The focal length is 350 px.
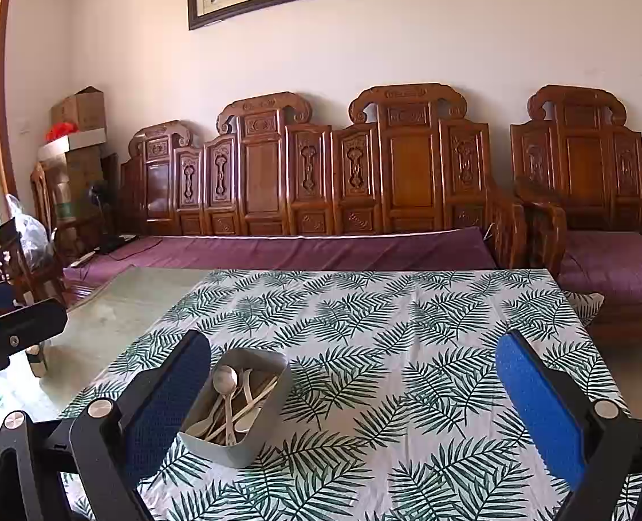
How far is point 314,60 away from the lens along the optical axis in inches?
58.17

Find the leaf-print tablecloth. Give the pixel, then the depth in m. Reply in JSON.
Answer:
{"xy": [384, 337], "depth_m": 0.667}

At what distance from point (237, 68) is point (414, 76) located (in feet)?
2.93

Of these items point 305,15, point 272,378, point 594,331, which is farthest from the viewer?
point 305,15

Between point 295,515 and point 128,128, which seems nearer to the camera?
point 295,515

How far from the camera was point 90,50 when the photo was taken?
5.898ft

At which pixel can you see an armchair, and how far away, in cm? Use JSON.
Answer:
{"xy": [612, 263], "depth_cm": 89.6}

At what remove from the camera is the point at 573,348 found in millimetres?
515

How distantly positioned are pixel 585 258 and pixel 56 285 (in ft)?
8.22

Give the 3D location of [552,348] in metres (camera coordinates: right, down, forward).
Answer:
(0.419, 0.170, 0.534)

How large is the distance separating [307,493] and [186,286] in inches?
29.29

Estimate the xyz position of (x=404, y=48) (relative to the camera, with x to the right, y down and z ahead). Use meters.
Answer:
(0.357, -0.946, 1.342)

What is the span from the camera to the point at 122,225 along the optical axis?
6.658 ft

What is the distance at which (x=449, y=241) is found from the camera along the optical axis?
4.397 ft

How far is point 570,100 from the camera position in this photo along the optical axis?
1147 mm

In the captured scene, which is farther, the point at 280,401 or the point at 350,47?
the point at 350,47

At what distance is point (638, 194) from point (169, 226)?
8.051ft

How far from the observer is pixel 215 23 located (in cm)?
152.2

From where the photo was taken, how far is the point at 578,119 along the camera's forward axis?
45.60 inches

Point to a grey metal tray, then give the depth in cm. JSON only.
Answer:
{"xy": [263, 433], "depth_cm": 46.1}
